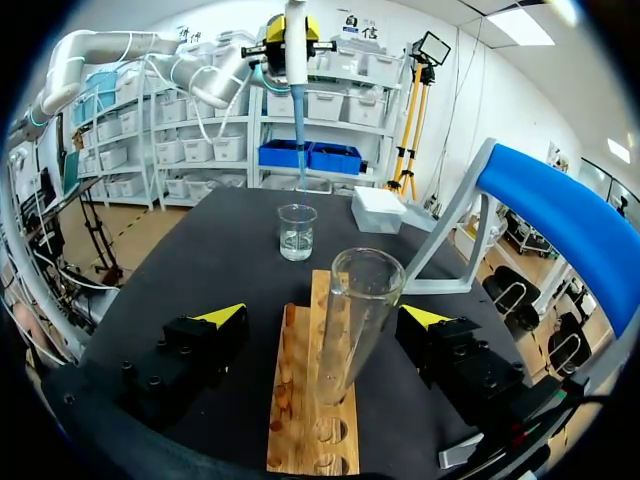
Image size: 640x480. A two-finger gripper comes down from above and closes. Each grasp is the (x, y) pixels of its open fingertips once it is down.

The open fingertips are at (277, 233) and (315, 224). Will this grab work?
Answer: Yes

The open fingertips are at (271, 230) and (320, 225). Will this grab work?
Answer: Yes

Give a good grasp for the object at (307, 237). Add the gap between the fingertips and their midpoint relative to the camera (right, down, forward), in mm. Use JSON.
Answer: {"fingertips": [[271, 227], [321, 229]], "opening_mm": 86, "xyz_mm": [-48, -10, 361]}

